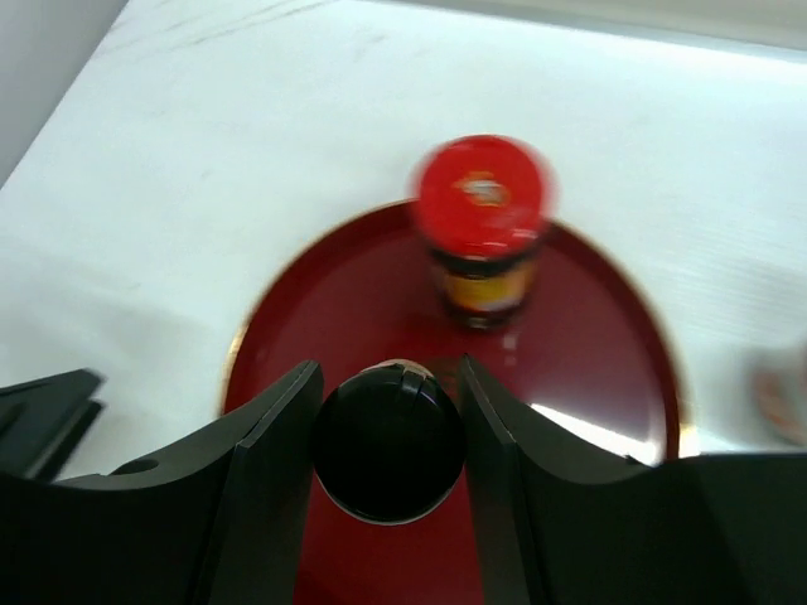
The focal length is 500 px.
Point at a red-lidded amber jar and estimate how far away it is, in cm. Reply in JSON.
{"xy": [483, 185], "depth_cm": 23.5}
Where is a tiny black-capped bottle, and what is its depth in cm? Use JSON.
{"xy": [387, 435], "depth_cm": 12.3}
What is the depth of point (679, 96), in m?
0.39
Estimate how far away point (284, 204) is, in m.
0.42
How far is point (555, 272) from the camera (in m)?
0.36
